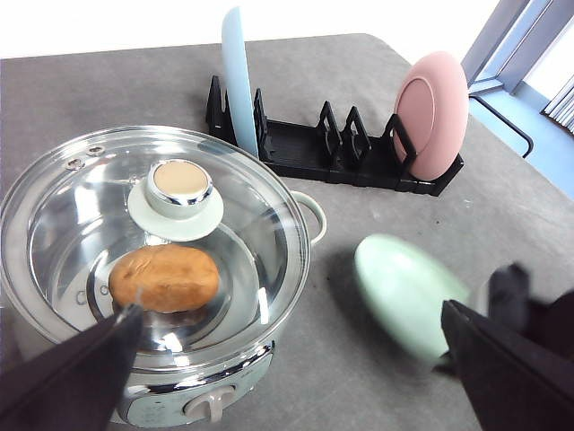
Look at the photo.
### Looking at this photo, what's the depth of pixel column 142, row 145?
~39.2 cm

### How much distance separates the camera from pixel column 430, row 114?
~59.5 cm

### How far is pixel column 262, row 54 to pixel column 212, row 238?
~55.6 cm

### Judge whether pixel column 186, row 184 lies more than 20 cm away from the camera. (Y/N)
Y

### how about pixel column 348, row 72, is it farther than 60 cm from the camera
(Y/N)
Y

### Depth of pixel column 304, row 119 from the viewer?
~75.4 cm

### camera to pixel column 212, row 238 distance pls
~44.8 cm

